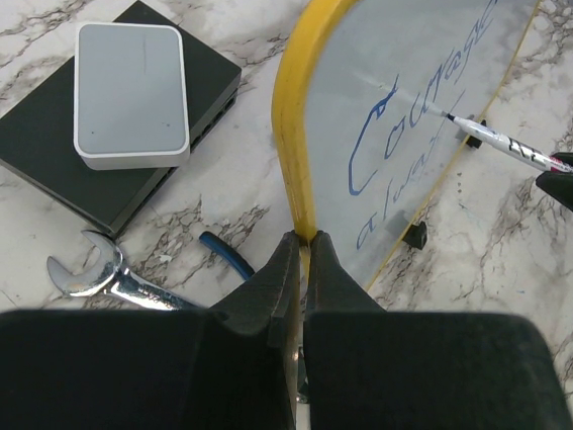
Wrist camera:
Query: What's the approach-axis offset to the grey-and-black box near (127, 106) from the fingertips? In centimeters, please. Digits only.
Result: 13.2
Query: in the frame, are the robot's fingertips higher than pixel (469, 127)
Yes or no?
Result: No.
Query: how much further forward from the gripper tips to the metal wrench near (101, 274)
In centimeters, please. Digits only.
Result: 5.8
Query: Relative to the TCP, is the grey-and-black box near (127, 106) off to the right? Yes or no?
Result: No.
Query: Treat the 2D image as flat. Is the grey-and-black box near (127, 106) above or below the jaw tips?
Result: Above.
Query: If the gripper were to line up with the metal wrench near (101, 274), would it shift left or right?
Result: left
